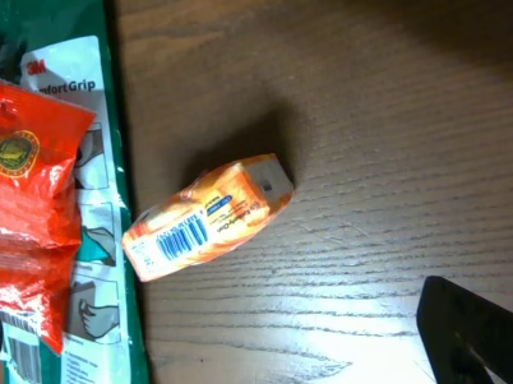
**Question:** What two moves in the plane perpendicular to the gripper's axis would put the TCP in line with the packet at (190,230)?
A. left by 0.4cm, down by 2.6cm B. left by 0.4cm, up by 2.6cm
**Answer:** A

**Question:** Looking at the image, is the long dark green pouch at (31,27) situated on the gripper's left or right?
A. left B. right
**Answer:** A

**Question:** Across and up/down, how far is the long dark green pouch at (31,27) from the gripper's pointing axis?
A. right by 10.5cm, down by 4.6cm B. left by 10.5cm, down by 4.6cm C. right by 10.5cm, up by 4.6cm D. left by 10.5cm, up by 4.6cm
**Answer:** D

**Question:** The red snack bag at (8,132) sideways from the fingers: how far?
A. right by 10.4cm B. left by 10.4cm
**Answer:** B

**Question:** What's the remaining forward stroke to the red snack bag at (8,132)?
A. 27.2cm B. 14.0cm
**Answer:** B

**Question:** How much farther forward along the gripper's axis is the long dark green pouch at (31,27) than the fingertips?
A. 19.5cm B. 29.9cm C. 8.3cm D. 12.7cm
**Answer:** A

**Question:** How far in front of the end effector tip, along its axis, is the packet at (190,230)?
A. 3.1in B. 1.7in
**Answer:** A

